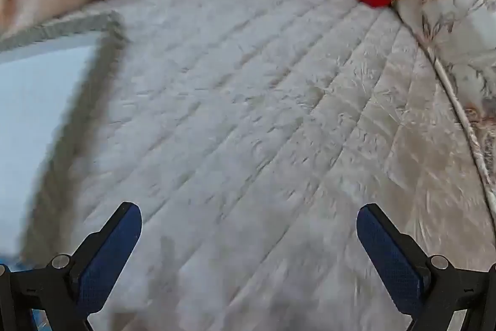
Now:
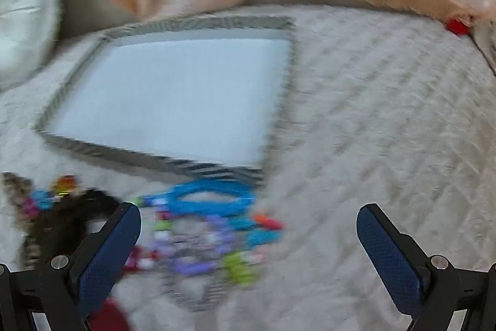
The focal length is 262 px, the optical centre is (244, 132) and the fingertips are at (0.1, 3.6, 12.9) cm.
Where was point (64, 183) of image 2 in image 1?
out of view
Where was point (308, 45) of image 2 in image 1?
[140, 45]
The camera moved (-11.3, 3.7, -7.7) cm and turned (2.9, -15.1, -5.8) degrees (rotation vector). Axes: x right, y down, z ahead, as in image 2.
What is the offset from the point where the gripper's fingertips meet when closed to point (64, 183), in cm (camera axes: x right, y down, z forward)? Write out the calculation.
In image 1: out of view, so can't triangulate
Depth: about 24.5 cm
Right of the camera: about -20.6 cm
Down from the camera: about 5.9 cm
Offset = (right, down, depth) - fingertips = (-20.6, 5.9, 24.5) - (0.1, 3.6, 12.9) = (-20.7, 2.3, 11.6) cm
Between the fingers? no
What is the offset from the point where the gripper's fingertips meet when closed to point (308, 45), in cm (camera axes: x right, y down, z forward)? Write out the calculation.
In image 1: (140, 45)
Lens distortion: too large to triangulate
Depth: about 33.3 cm
Right of the camera: about 8.7 cm
Down from the camera: about -11.7 cm
Offset = (right, down, depth) - fingertips = (8.7, -11.7, 33.3) - (0.1, 3.6, 12.9) = (8.6, -15.3, 20.4) cm
Between the fingers? no
